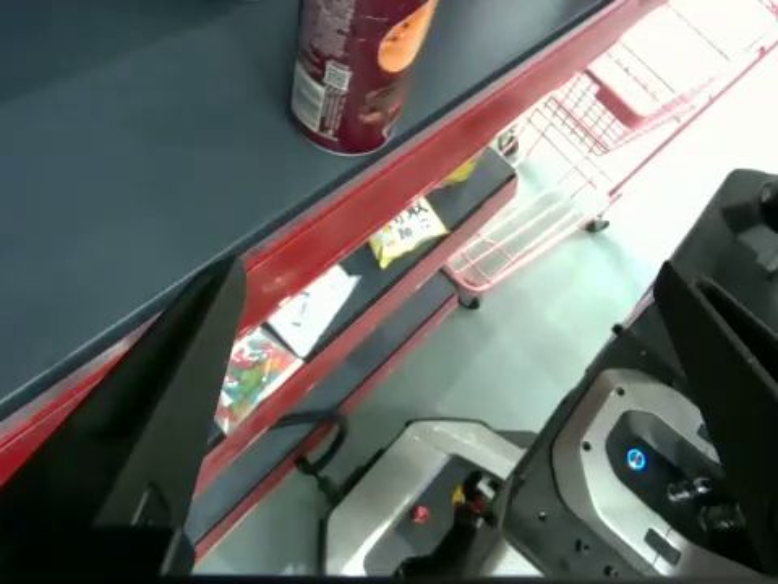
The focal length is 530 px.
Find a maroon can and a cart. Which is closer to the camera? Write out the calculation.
Maroon can: at (359, 73), depth ≈ 26.4 cm
Cart: at (577, 179), depth ≈ 157.5 cm
Comparison: 26.4 < 157.5
Answer: maroon can
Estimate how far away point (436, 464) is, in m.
1.01
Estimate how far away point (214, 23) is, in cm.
33.1
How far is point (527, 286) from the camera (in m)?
1.49
